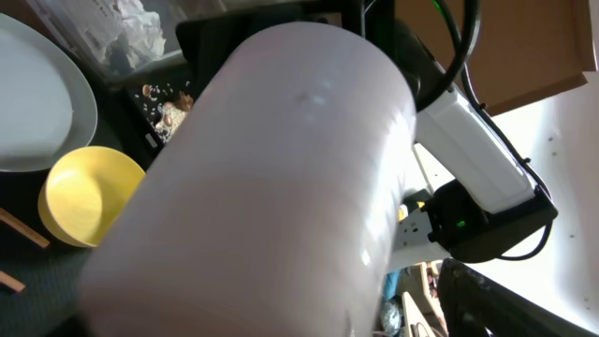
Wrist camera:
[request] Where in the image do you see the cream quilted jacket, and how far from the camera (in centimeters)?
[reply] This image doesn't seem to have a cream quilted jacket in it.
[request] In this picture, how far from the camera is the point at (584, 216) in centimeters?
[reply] Approx. 143.3 centimeters
